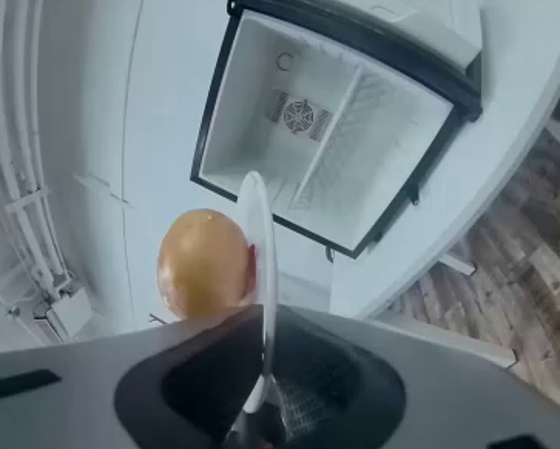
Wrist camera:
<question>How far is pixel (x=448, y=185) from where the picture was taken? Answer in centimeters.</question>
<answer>Roughly 35.4 centimeters</answer>
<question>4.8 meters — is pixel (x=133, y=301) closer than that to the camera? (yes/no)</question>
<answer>Yes</answer>
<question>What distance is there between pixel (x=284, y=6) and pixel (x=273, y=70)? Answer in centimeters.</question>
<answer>Roughly 27.1 centimeters</answer>
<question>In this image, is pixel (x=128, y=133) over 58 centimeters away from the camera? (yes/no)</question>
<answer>Yes</answer>
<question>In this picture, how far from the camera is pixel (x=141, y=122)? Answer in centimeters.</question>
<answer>Roughly 120.2 centimeters</answer>
